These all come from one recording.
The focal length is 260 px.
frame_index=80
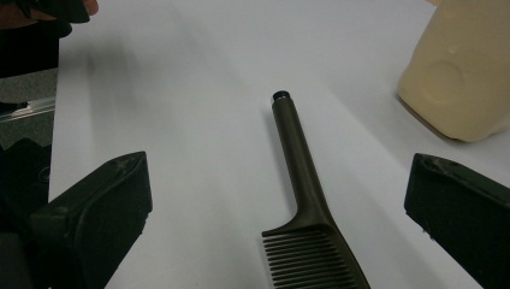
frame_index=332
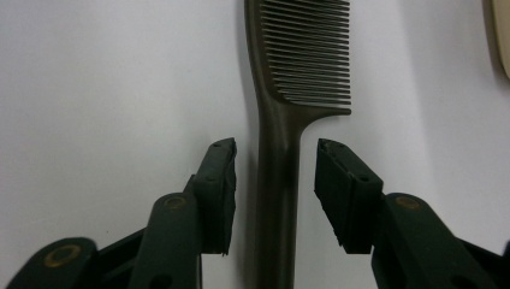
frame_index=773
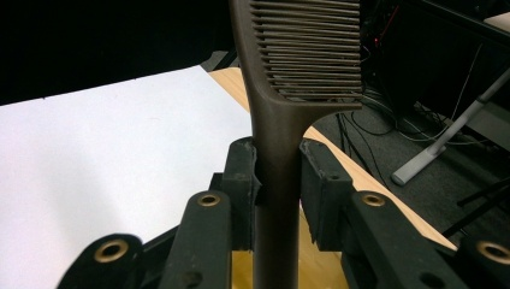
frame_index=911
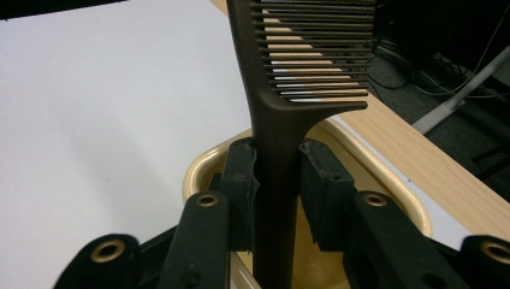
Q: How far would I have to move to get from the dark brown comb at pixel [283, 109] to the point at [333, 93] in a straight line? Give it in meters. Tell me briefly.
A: Around 0.021 m, point to point.
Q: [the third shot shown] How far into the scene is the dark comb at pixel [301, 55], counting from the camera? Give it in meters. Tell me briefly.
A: Close to 0.096 m.
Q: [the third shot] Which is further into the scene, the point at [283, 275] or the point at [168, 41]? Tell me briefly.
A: The point at [168, 41] lies farther out.
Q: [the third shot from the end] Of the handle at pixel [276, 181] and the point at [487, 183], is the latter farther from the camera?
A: Yes.
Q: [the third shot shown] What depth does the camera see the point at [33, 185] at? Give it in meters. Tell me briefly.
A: I'd estimate 0.270 m.
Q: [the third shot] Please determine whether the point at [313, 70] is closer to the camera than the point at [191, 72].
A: Yes.
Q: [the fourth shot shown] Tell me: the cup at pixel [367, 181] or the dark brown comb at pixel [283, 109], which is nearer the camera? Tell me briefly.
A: That would be the dark brown comb.
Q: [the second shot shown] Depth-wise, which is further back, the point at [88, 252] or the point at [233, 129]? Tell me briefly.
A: The point at [233, 129], it's more distant.
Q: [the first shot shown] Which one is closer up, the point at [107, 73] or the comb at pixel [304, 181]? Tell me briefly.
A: The comb at pixel [304, 181], I think.
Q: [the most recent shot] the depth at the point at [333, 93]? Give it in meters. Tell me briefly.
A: I'd estimate 0.098 m.
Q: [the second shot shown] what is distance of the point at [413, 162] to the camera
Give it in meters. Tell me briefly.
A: Close to 0.139 m.
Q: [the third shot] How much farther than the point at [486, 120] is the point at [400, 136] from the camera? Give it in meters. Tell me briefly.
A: About 0.404 m further away.
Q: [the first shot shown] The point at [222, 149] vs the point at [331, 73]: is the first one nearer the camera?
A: Yes.
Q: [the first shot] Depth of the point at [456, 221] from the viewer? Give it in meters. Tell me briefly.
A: The depth is 0.072 m.
